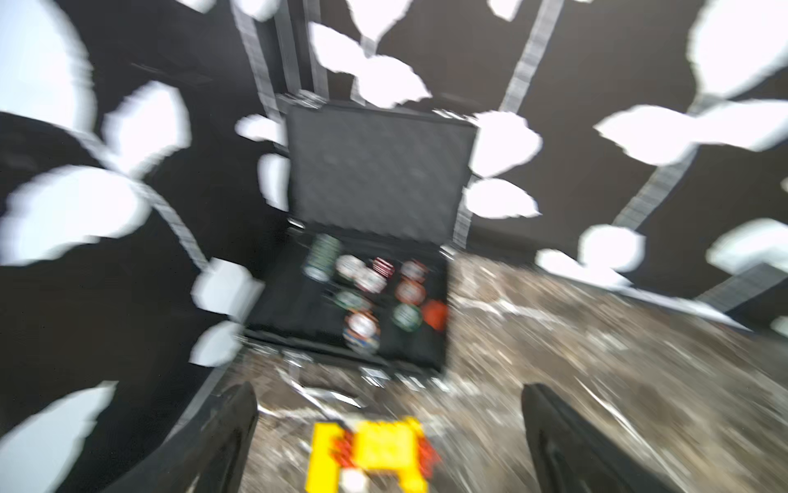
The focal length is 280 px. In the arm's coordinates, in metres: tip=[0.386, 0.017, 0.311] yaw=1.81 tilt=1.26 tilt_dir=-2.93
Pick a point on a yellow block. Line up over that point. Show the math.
Yellow block: at (324, 468)
Where the gripper would land: (368, 490)
Offset right in the image ≈ -0.050 m
Offset up in the image ≈ 0.016 m
Image right, in the arm's axes = (cos(yaw), sin(yaw)) = (cos(1.81), sin(1.81)) = (-0.237, 0.972)
Image up, in the arm's axes = (-sin(yaw), cos(yaw)) = (-0.972, -0.237)
Move = offset right × image right + offset up × image up = -0.050 × (-0.237, 0.972) + 0.016 × (-0.972, -0.237) = (-0.004, -0.052) m
Goal = tip + move = (0.386, 0.017) + (-0.004, -0.052) = (0.382, -0.035) m
Length of the move = √((-0.004)² + (-0.052)²) = 0.052 m
Lined up before the move (within 0.02 m)? 0.052 ≥ 0.02, so no
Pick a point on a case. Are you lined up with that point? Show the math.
Case: at (379, 165)
Where the gripper would land: (368, 490)
Offset right in the image ≈ -0.003 m
Offset up in the image ≈ 0.353 m
Image right, in the arm's axes = (cos(yaw), sin(yaw)) = (cos(1.81), sin(1.81)) = (-0.237, 0.972)
Image up, in the arm's axes = (-sin(yaw), cos(yaw)) = (-0.972, -0.237)
Move = offset right × image right + offset up × image up = -0.003 × (-0.237, 0.972) + 0.353 × (-0.972, -0.237) = (-0.342, -0.087) m
Goal = tip + move = (0.386, 0.017) + (-0.342, -0.087) = (0.044, -0.070) m
Length of the move = √((-0.342)² + (-0.087)²) = 0.353 m
Lined up (within 0.02 m)? 0.353 ≥ 0.02, so no
